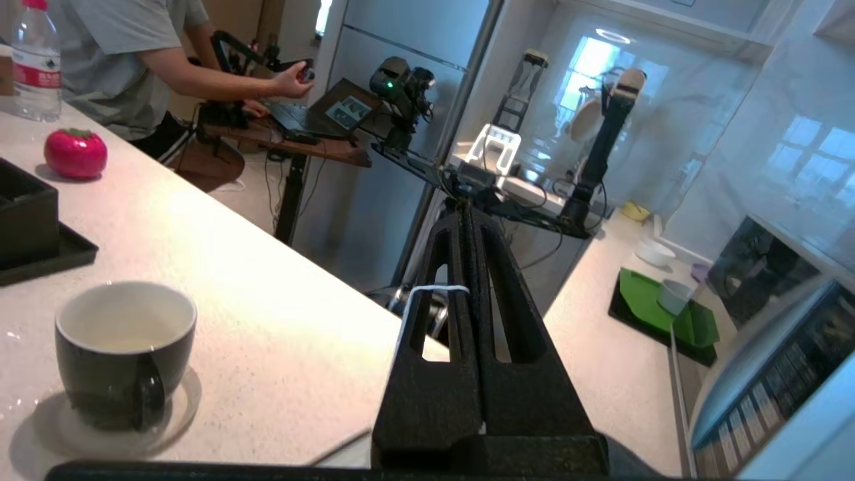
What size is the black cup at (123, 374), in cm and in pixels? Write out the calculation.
True size ≈ 11.5 cm
Endpoints: (121, 428), (127, 282)
Apparent size = √((127 - 121)² + (428 - 282)²) = 146 px
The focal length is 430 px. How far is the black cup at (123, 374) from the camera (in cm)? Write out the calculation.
Distance = focal length · true size / apparent size = 430 · 11.5 / 146 = 33.9 cm
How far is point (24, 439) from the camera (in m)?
0.318
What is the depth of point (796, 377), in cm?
40.0
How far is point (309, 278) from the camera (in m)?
0.616
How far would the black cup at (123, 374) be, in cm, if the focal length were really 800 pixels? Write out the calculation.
Distance = focal length · true size / apparent size = 800 · 11.5 / 146 = 63.0 cm
